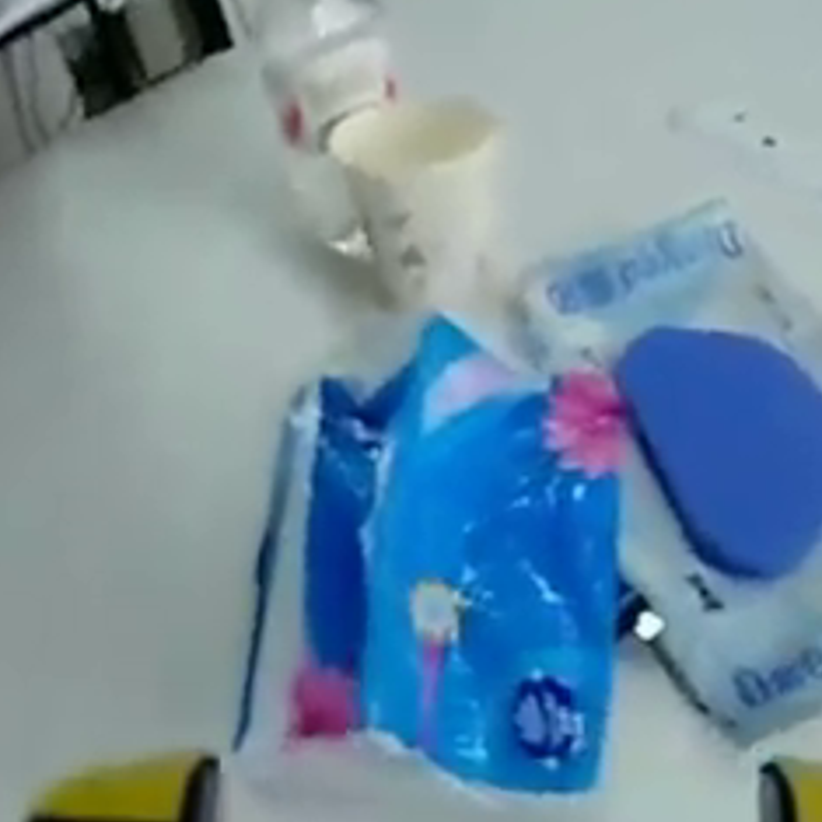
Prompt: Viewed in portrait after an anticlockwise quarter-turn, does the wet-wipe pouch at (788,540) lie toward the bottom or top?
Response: Top

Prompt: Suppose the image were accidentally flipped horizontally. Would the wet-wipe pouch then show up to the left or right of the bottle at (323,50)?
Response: Left

